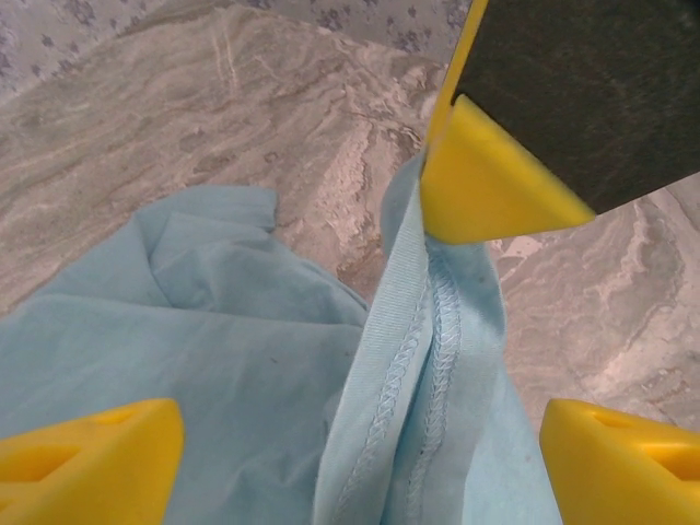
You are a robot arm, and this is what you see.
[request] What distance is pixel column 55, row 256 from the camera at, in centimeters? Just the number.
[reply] 32.0
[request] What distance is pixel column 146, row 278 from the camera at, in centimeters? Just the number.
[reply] 28.4
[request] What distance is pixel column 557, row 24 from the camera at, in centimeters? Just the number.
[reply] 6.3
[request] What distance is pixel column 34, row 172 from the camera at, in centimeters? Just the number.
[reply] 36.7
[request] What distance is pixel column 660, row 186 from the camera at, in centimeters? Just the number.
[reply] 7.4
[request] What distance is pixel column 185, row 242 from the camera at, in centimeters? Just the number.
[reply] 31.4
